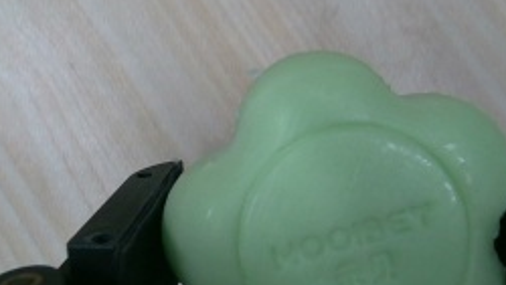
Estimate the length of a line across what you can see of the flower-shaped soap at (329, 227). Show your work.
Actual size ~ 5.9 cm
Edge pixels: (164, 216), (494, 238)
Size in pixels = sqrt((494 - 164)**2 + (238 - 216)**2) = 331 px
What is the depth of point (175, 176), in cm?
9.2
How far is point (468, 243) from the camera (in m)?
0.07
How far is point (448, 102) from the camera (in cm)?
7.7
